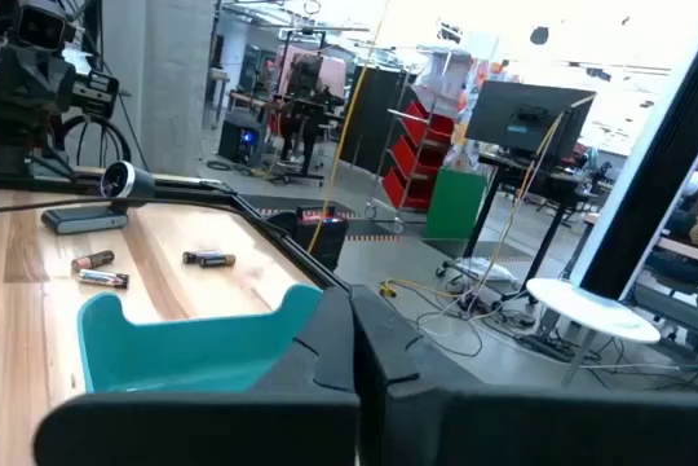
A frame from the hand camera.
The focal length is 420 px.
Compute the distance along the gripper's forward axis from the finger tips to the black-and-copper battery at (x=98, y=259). It's 34.4 cm.
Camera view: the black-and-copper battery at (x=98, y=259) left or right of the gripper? From what I can see, left.
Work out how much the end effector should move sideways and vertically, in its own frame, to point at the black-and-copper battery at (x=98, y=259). Move the gripper 24.3 cm to the left and 13.9 cm down.
